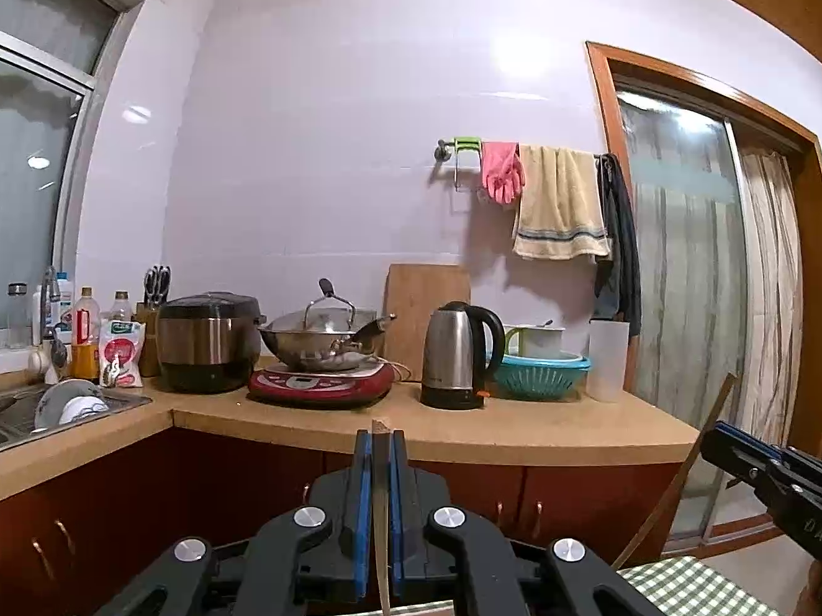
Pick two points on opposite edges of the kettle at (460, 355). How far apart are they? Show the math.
Physical span ≈ 17.3 cm
Edge pixels: (424, 352), (501, 360)
Span in pixels = √((501 − 424)² + (360 − 352)²) = 77 px
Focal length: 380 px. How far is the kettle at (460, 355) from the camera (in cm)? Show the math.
Distance from the camera = focal length × physical span ÷ span in pixels = 380 × 17.3 ÷ 77 = 85.4 cm
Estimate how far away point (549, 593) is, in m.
0.061
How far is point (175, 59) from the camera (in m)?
1.140
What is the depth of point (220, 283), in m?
1.298
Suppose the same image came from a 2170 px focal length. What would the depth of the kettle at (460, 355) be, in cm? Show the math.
Distance from the camera = focal length × physical span ÷ span in pixels = 2170 × 17.3 ÷ 77 = 487.5 cm
